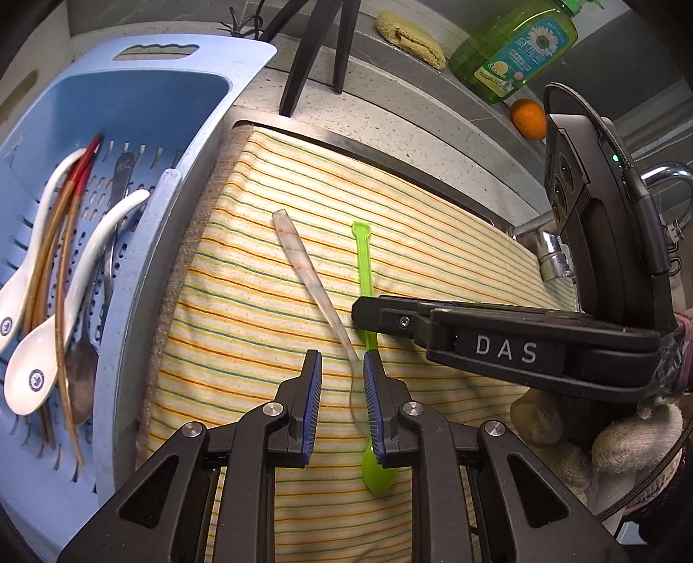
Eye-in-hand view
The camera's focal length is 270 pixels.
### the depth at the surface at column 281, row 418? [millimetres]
It's roughly 73 millimetres from the lens.

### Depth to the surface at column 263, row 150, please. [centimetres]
The camera is 15.7 centimetres from the surface at column 263, row 150.

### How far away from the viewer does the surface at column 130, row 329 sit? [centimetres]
It's about 6.5 centimetres away.

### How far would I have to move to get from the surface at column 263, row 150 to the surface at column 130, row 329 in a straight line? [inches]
Close to 5.5 inches.

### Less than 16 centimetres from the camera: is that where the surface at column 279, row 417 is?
Yes

